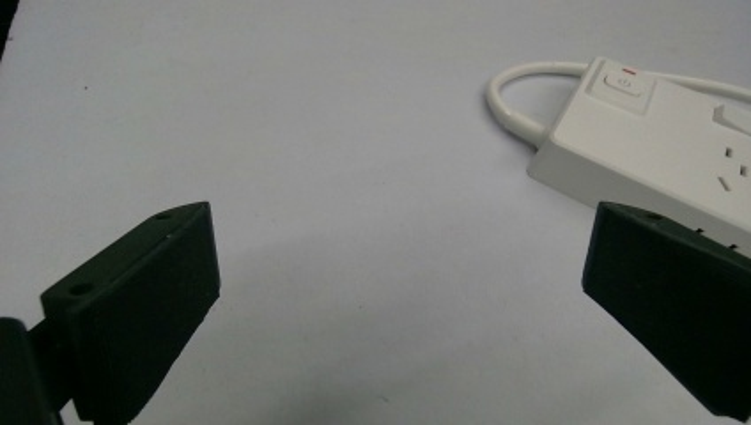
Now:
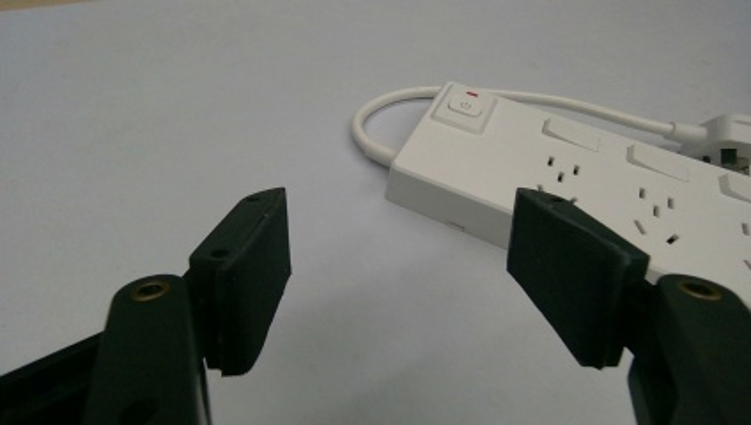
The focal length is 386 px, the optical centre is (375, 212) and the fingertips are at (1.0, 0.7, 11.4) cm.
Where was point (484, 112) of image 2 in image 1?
[645, 92]
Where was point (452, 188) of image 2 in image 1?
[620, 170]
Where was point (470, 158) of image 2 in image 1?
[636, 140]
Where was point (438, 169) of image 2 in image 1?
[602, 147]
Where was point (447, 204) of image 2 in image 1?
[607, 187]
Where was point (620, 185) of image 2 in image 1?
out of view
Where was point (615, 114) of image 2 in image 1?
out of view
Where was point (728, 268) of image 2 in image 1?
out of view
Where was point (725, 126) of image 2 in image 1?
out of view
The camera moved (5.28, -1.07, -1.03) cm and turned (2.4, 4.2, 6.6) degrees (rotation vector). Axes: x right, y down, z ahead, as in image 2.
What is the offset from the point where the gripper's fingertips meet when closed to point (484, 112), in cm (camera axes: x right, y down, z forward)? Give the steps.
Same point in image 1: (645, 92)
Lens distortion: small
Without the rotation = (645, 92) rotated by (-2.4, -4.2, -6.6) degrees = (588, 88)
Disparity in x = 588 - 484 = 104 px
Pixels from centre = 588 - 375 = 213 px
Depth = (focal length * move right - pixels from centre * move ahead) / disparity = (386 * 5.28 - 213 * (-1.03)) / 104 = (2038.08 - (-219.39)) / 104 = 2257.47 / 104 = 21.7 cm
Right of the camera = (x - centre x) * depth / focal length = (484 - 375) * 21.7 / 386 = 6.1 cm
Down from the camera = (y - centre y) * depth / focal length = (112 - 212) * 21.7 / 386 = -5.6 cm
From the fingertips = (right, down, depth) - fingertips = (6.1, -5.6, 21.7) - (1.0, 0.7, 11.4) = (5.1, -6.3, 10.3) cm
Between the fingers? no
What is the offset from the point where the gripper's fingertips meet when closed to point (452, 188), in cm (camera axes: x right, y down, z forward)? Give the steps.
Same point in image 1: (620, 170)
Lens distortion: small
Without the rotation = (620, 170) rotated by (-2.4, -4.2, -6.6) degrees = (576, 163)
Disparity in x = 576 - 452 = 124 px
Pixels from centre = 576 - 375 = 201 px
Depth = (focal length * move right - pixels from centre * move ahead) / disparity = (386 * 5.28 - 201 * (-1.03)) / 124 = (2038.08 - (-207.03)) / 124 = 2245.11 / 124 = 18.1 cm
Right of the camera = (x - centre x) * depth / focal length = (452 - 375) * 18.1 / 386 = 3.6 cm
Down from the camera = (y - centre y) * depth / focal length = (188 - 212) * 18.1 / 386 = -1.1 cm
From the fingertips = (right, down, depth) - fingertips = (3.6, -1.1, 18.1) - (1.0, 0.7, 11.4) = (2.6, -1.8, 6.7) cm
Between the fingers? no
